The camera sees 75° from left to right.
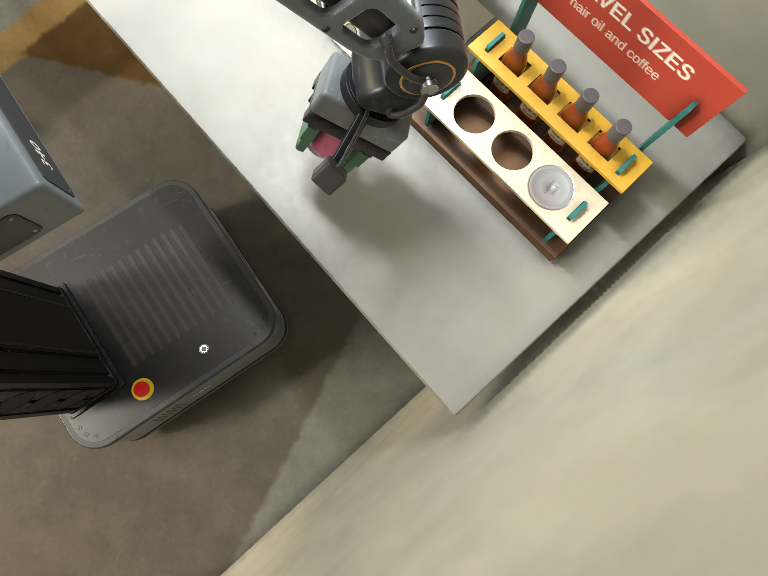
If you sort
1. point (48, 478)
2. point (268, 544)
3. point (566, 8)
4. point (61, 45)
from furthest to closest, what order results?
point (61, 45) > point (48, 478) > point (268, 544) > point (566, 8)

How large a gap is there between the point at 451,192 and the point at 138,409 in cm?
84.9

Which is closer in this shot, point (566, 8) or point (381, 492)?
point (566, 8)

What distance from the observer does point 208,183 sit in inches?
57.20

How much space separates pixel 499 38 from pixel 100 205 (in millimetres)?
1255

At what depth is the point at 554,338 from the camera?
0.658 metres

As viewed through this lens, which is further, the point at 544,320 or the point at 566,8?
the point at 544,320

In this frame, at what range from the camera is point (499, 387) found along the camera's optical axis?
2.162 feet

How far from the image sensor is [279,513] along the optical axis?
4.258ft

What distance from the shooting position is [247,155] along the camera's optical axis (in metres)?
0.649

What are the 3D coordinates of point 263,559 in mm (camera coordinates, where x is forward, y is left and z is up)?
(949, 227, -511)

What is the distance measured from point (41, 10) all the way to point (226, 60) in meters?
1.308

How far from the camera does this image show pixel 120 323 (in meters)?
1.120

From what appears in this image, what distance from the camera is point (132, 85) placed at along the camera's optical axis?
1498 mm

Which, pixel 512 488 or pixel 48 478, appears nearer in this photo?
pixel 512 488

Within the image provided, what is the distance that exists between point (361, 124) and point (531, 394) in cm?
31.4

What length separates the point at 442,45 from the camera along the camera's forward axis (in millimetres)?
382

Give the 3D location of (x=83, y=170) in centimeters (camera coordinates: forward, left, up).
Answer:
(144.3, 86.0, 33.6)

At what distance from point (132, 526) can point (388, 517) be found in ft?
3.434

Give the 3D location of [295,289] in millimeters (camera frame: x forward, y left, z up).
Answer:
(1407, 247, -4)

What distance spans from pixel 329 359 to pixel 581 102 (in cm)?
98.6

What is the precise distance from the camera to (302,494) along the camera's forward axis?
51.53 inches

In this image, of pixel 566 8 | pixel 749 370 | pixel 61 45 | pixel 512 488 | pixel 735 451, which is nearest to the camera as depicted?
pixel 735 451
